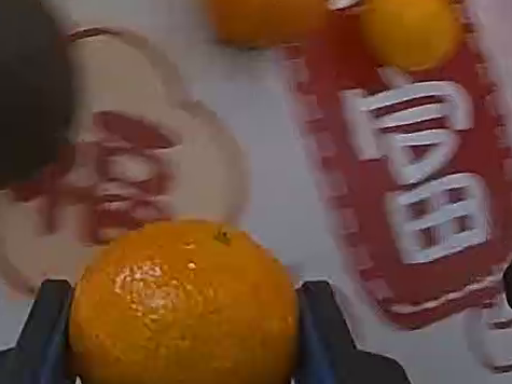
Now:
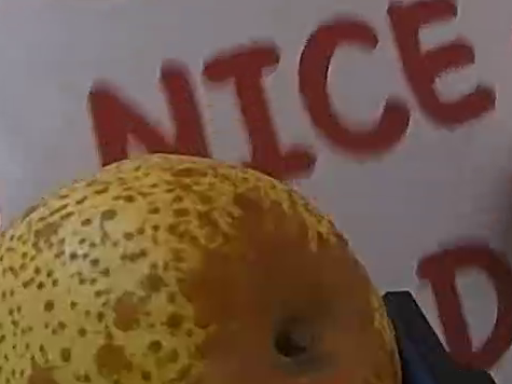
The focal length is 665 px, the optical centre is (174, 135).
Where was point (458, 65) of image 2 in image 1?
out of view
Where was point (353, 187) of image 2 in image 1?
out of view
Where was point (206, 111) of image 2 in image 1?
out of view
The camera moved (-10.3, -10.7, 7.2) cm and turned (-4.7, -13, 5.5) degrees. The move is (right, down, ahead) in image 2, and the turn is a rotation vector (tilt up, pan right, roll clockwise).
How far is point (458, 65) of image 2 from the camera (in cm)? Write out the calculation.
Match in image 1: out of view, so can't triangulate
Depth ≈ 14.6 cm
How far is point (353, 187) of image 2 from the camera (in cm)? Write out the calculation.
Match in image 1: out of view, so can't triangulate
Depth ≈ 14.0 cm
